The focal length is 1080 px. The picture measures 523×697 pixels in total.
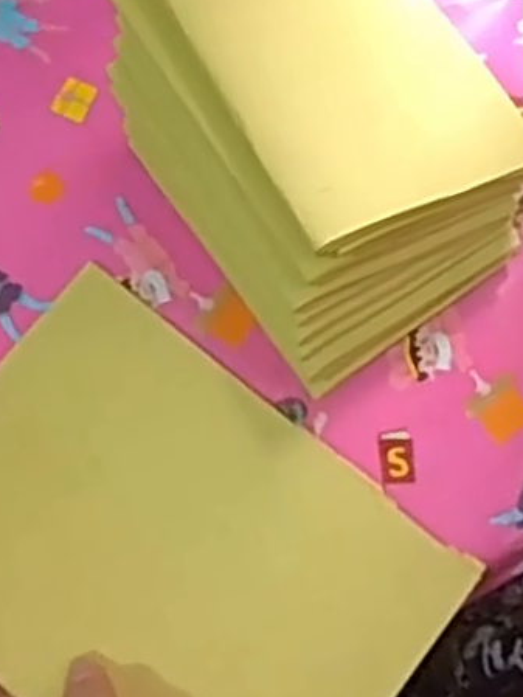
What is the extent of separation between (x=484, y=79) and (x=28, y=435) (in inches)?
10.27

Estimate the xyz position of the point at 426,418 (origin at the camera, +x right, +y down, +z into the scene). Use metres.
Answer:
(0.076, 0.031, 0.499)

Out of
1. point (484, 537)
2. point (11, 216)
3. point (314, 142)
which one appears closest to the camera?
point (314, 142)

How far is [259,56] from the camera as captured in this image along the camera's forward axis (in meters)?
0.434

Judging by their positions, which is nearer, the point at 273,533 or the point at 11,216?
the point at 273,533

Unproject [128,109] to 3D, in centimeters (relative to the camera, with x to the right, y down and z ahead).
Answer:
(-6.2, -11.2, 50.0)

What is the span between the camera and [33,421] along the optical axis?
51.0cm

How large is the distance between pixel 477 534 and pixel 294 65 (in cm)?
21.9

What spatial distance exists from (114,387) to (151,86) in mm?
141

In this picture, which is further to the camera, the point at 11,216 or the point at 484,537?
the point at 11,216

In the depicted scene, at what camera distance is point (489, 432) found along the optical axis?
0.494 meters

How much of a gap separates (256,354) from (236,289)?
0.032 m

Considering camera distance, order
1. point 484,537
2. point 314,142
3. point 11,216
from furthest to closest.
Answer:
1. point 11,216
2. point 484,537
3. point 314,142

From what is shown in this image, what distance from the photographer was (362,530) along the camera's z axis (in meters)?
0.487

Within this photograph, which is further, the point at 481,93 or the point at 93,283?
the point at 93,283

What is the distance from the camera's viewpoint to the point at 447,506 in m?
0.488

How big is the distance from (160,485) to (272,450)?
52 mm

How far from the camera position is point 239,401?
504 mm

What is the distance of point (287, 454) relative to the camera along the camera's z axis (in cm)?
49.7

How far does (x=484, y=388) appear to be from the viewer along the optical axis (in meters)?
0.499

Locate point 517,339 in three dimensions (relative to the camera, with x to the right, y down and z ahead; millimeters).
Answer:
(120, -5, 502)

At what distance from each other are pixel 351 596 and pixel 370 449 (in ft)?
0.210

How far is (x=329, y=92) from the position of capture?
0.434 meters
